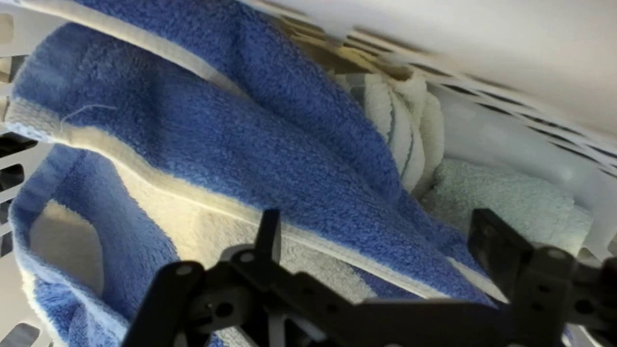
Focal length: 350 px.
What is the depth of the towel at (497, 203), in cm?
27.7
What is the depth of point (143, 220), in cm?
20.1
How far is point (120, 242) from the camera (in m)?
0.215
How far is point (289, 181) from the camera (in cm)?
15.9
